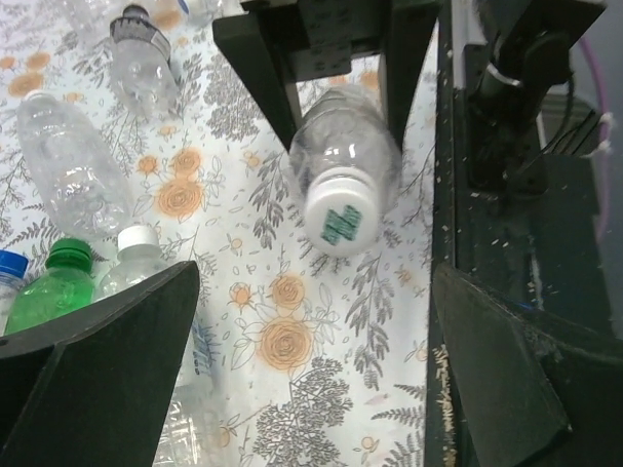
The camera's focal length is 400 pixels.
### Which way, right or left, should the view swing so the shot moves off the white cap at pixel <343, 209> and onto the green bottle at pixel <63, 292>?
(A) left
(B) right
A

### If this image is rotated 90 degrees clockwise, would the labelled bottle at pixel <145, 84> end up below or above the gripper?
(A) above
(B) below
A

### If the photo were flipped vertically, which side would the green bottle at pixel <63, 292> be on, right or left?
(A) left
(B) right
A

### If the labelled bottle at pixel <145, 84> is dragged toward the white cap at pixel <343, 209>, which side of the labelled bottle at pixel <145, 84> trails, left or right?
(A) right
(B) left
B

